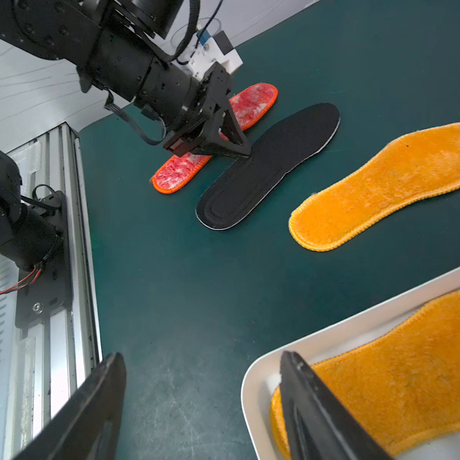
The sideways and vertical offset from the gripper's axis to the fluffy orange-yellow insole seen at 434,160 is 0.25 m right and 0.02 m up.
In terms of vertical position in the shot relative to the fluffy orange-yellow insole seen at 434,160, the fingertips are further down.
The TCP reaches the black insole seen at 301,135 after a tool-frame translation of 0.14 m right, 0.03 m up and 0.31 m forward.
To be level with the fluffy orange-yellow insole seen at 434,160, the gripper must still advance 0.22 m.
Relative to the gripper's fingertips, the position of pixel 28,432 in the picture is lower.
